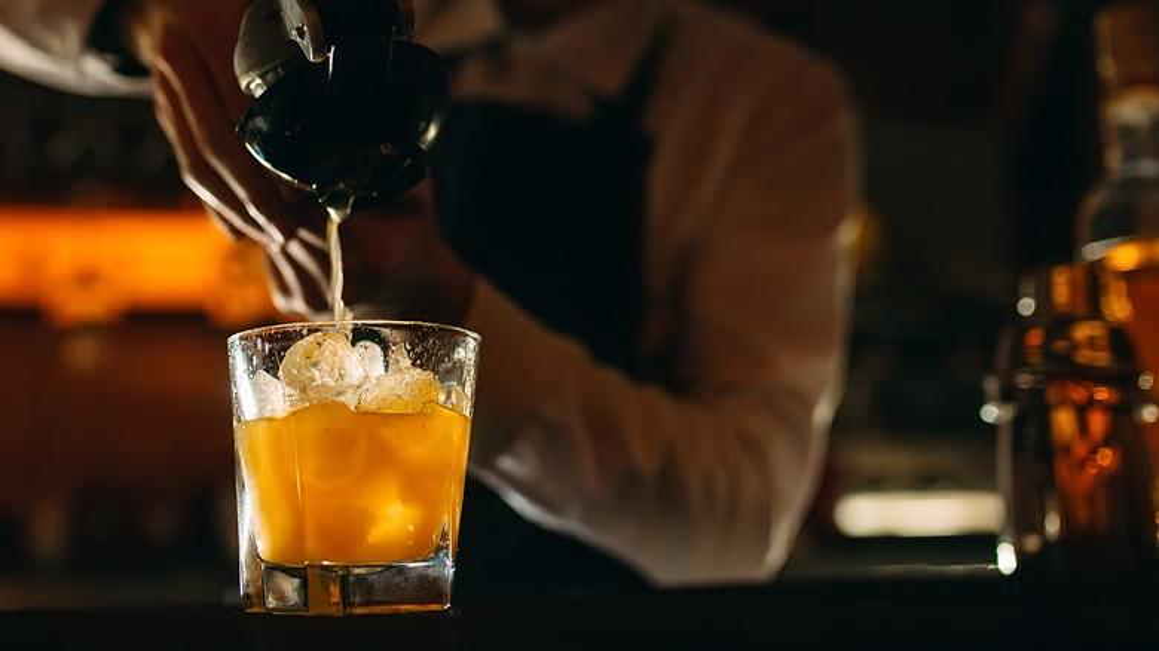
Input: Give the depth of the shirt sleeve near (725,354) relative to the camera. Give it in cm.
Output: I'd say 110.2 cm.
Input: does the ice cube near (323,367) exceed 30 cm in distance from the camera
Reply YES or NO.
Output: YES
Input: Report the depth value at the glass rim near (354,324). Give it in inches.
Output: Close to 25.1 in.
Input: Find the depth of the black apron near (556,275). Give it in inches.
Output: Somewhere near 45.3 in.
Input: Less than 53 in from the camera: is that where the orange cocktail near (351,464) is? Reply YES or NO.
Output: YES
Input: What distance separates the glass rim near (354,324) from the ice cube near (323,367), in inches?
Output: Straight line: 0.8 in.
